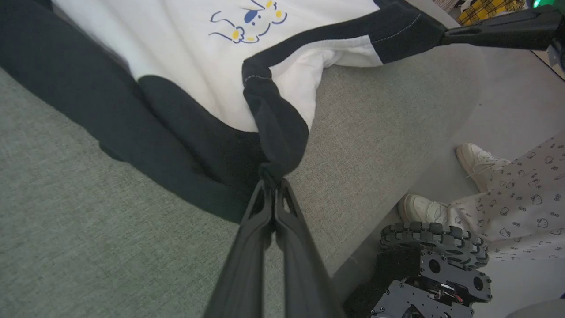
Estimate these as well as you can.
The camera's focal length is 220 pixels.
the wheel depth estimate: 43 cm
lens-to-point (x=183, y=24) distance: 19 cm
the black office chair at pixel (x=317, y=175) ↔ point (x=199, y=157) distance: not found
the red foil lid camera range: not in view
